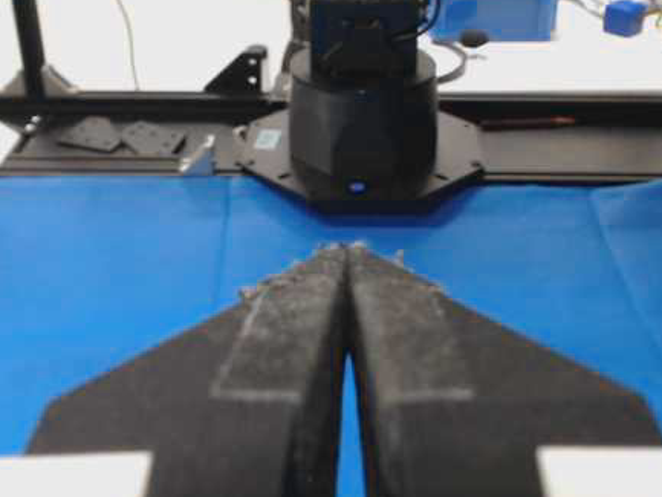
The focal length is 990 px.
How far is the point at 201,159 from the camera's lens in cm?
82.2

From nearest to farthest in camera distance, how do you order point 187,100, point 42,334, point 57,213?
point 42,334 < point 57,213 < point 187,100

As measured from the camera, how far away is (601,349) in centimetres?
62.5

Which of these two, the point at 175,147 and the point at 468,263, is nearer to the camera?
the point at 468,263

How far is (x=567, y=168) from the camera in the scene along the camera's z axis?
0.842 metres

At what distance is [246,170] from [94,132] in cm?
17.5

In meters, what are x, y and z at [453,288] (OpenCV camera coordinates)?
(0.084, 0.027, 0.685)

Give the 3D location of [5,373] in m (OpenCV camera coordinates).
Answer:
(-0.195, 0.075, 0.599)

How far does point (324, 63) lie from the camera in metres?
0.719

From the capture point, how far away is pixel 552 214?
0.773 metres

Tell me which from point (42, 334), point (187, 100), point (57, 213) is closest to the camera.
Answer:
point (42, 334)

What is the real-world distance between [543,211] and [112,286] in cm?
33.5

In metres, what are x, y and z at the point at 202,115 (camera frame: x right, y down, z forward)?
(-0.121, -0.125, 0.934)

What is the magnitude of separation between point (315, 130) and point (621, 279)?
0.252 m

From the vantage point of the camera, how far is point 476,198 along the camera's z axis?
2.613ft

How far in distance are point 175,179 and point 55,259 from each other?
0.142 meters

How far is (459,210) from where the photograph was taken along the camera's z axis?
77.9 centimetres

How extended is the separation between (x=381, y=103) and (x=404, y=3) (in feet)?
0.264

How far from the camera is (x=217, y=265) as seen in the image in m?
0.708

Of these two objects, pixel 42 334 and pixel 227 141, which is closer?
pixel 42 334

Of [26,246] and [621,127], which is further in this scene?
[621,127]

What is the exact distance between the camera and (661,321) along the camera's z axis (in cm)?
65.2

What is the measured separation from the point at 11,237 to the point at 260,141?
0.220 m
